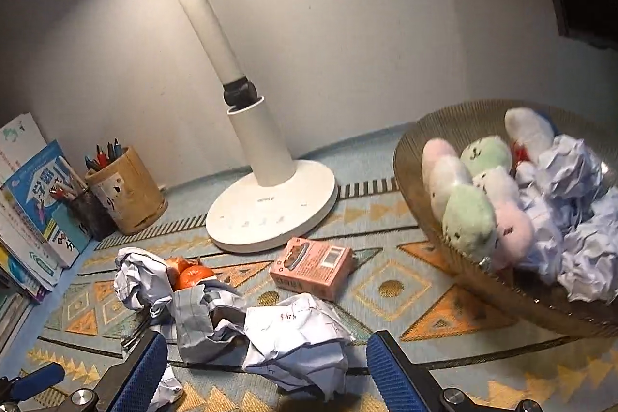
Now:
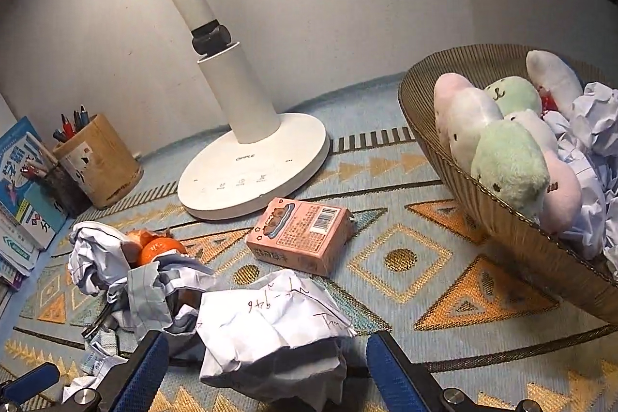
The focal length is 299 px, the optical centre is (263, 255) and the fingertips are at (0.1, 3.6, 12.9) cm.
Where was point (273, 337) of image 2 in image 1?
[299, 337]
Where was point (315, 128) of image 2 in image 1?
[325, 175]
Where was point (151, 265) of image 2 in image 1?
[197, 287]
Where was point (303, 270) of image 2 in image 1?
[316, 295]
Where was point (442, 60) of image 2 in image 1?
[437, 119]
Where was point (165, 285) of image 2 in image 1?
[209, 303]
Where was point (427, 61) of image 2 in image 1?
[424, 121]
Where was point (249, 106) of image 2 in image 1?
[270, 153]
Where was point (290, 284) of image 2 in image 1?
[308, 303]
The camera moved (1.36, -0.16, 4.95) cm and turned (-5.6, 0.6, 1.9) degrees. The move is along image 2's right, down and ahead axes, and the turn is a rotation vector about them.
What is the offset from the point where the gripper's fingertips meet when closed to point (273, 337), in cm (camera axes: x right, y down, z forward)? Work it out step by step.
In image 1: (299, 337)
Lens distortion: small
Without the rotation = (299, 337) rotated by (5.6, -0.6, -1.9) degrees = (297, 305)
Parallax in y = 305 − 337 = -32 px
Pixels from centre = 305 − 255 = 50 px
Depth = (focal length × move down − pixels from centre × move ahead) ÷ parallax = (299 × (-0.16) − 50 × 4.95) ÷ (-32) = (-47.84 − 247.5) ÷ (-32) = -295.34 ÷ (-32) = 9.2 cm
Right of the camera = (x − centre x) × depth ÷ focal length = (273 − 263) × 9.2 ÷ 299 = 0.3 cm
Down from the camera = (y − centre y) × depth ÷ focal length = (337 − 255) × 9.2 ÷ 299 = 2.5 cm
From the fingertips = (right, down, depth) − fingertips = (0.3, 2.5, 9.2) − (0.1, 3.6, 12.9) = (0.2, -1.1, -3.7) cm
Between the fingers? no
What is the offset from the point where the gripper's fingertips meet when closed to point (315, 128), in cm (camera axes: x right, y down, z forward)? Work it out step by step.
In image 1: (325, 175)
Lens distortion: too large to triangulate
Depth ≈ 26.1 cm
Right of the camera ≈ 4.8 cm
Down from the camera ≈ -12.0 cm
From the fingertips = (right, down, depth) − fingertips = (4.8, -12.0, 26.1) − (0.1, 3.6, 12.9) = (4.7, -15.6, 13.2) cm
Between the fingers? no
